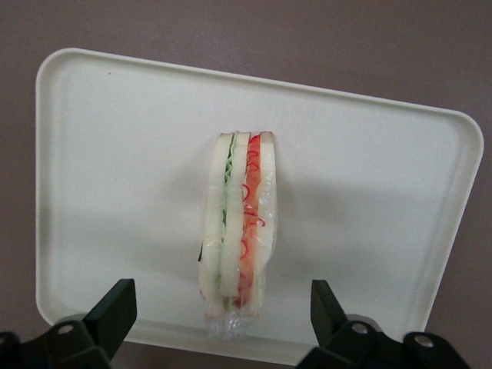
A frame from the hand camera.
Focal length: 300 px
How long is the tray at pixel (369,192) physically?
38.6 cm.
need width of the tray at pixel (369,192)
27.0 cm.
Give me the direct distance from the sandwich at pixel (237,231) to the tray at pixel (369,192).
13.8 cm.
For this image, determine the depth of the sandwich at pixel (237,231).
20.4 cm.
